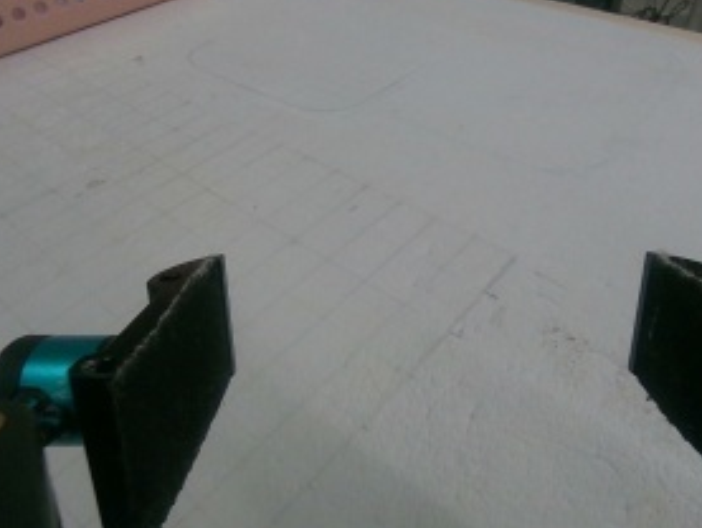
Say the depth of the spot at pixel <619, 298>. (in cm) I'd estimate 20.1 cm.
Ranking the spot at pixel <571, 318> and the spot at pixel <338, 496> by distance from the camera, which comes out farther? I think the spot at pixel <571, 318>.
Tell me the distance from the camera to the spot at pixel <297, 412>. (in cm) Maybe 17.4 cm.
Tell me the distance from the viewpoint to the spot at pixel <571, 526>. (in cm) Maybe 14.4 cm.
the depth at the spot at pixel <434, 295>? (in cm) Depth: 20.6 cm.
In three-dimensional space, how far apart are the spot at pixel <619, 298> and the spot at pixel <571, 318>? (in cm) About 2.3 cm.
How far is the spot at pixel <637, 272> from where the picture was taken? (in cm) Roughly 20.9 cm from the viewpoint.
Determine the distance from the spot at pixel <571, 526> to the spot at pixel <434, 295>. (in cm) approx 9.0 cm
